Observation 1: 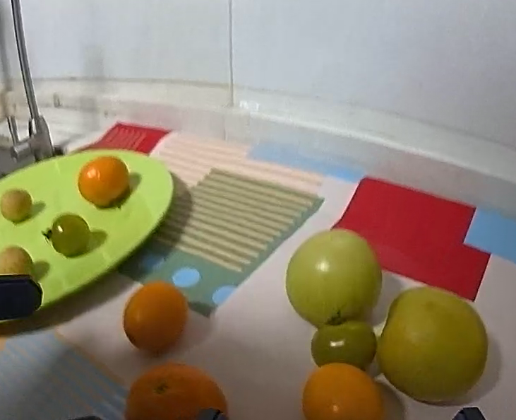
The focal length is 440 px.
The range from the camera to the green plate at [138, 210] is 30.1 cm.
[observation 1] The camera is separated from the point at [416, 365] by 15.4 cm.
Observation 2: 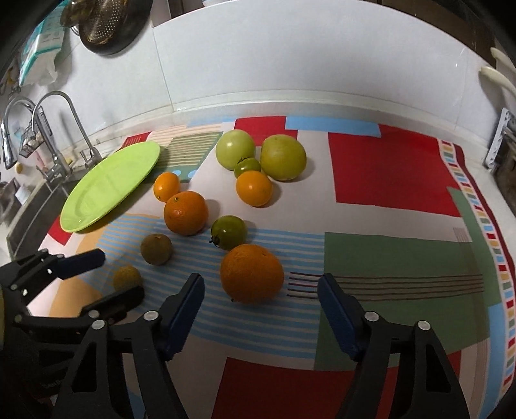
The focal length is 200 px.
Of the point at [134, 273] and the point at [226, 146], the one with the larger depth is the point at [226, 146].
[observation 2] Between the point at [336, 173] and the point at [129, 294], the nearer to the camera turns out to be the point at [129, 294].
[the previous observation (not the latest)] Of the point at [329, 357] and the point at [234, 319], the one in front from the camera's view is the point at [329, 357].
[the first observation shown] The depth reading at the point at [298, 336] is 21.1 cm.
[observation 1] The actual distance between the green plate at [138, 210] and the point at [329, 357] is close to 18.0 cm.
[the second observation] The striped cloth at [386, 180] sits 19.6 cm from the camera.
